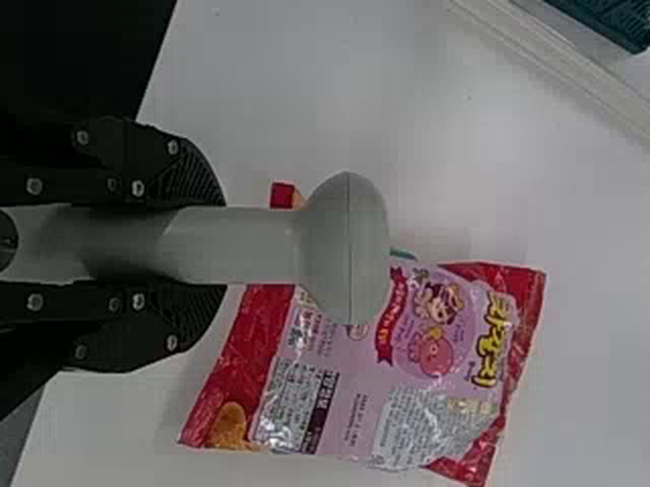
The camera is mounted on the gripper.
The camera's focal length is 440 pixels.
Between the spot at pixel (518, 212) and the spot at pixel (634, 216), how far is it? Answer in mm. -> 190 millimeters.
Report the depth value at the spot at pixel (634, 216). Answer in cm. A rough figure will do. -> 49 centimeters.
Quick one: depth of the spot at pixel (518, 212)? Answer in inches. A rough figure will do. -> 17 inches.
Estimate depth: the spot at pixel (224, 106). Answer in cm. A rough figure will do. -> 32 centimeters.
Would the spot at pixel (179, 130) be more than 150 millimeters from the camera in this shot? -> Yep.
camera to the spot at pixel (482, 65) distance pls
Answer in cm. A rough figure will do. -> 42 centimeters.
